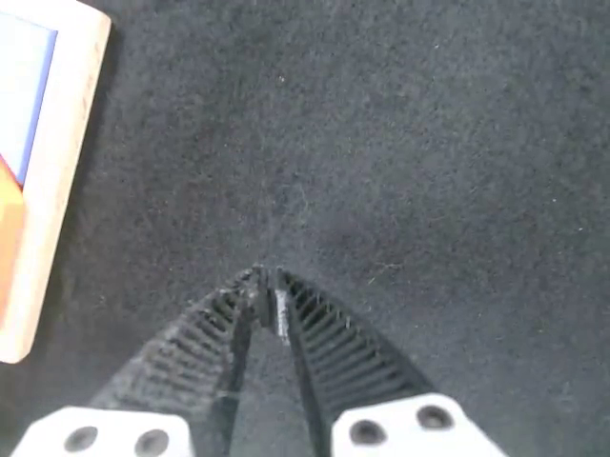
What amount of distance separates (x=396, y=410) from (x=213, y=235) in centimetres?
9.1

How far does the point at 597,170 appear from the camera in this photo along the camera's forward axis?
5.85 inches

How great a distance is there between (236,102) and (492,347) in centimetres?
12.7

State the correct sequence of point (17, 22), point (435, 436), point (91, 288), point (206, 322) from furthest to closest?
point (91, 288)
point (17, 22)
point (206, 322)
point (435, 436)

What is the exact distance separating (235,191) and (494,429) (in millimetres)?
135

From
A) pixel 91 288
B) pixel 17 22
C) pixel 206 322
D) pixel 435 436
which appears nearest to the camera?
pixel 435 436

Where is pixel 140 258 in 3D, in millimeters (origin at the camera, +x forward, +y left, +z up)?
(151, 55, -13)

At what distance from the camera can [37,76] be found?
0.128 metres

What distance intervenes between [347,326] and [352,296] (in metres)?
0.054

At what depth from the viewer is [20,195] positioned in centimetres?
13.6

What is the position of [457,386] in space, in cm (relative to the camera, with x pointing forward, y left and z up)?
(16.5, -6.0, -6.2)

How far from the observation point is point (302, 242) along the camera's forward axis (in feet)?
0.494

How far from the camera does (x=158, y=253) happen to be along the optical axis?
0.150m

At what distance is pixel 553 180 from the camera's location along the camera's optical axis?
149 mm

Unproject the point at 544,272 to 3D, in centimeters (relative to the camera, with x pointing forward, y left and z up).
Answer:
(15.6, -8.8, -1.8)

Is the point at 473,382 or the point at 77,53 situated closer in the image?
the point at 77,53

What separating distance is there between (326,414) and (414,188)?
0.090m

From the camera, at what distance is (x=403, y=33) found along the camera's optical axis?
0.137 m

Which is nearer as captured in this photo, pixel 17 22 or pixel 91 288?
pixel 17 22

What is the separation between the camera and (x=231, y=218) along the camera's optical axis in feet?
0.486

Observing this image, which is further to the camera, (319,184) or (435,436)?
(319,184)

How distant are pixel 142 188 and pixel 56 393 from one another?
0.280ft

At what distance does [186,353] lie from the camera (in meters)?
0.092
